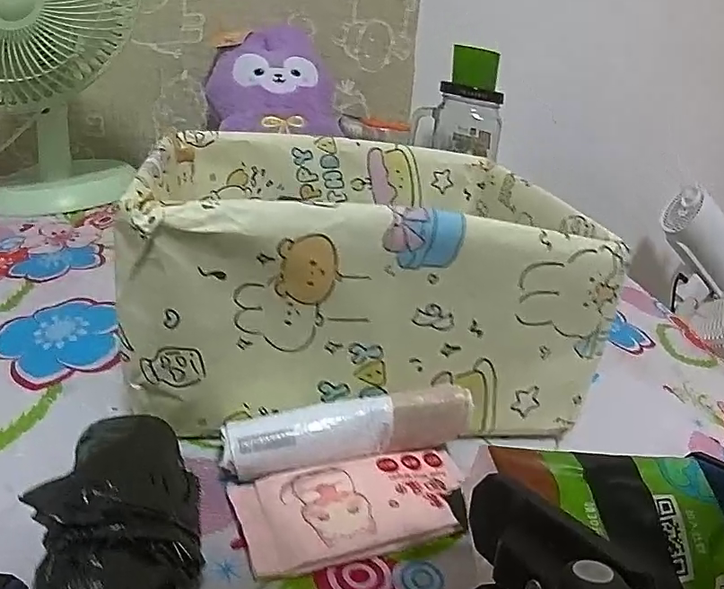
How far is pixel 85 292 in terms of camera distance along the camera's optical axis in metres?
0.315

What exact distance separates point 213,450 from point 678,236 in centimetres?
77.1

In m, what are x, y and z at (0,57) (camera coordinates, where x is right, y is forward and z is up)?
(-0.279, 0.363, 0.222)

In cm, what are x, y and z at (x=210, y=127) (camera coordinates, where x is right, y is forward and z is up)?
(-17.4, 64.2, 21.2)

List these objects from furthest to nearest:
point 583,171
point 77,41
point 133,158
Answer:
point 583,171
point 133,158
point 77,41

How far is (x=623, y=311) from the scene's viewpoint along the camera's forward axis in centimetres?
43.3

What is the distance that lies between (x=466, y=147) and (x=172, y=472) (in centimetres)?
53.2

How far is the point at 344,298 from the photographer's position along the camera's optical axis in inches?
7.30

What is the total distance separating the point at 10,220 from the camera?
447mm

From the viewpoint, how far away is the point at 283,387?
19.9 cm

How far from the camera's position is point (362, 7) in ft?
2.103

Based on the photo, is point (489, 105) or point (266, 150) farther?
point (489, 105)

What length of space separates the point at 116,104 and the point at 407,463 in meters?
0.595

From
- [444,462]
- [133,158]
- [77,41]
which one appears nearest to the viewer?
[444,462]

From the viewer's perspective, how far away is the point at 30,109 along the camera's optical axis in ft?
1.383

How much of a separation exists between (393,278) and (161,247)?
2.99 inches

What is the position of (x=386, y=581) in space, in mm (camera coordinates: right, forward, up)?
(11, 161, -91)

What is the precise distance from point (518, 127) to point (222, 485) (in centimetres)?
71.0

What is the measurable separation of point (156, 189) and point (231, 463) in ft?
0.379

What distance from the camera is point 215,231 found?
0.164 metres

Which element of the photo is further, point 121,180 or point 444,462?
point 121,180

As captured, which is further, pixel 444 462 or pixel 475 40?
pixel 475 40

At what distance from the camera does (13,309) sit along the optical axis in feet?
0.949
